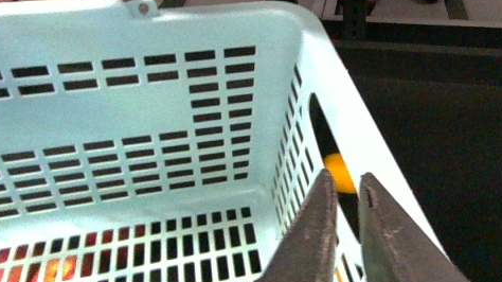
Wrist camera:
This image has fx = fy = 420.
To be level with the basket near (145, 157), the gripper must still advance 21 centimeters.
To line up with the basket, the gripper must shift left.
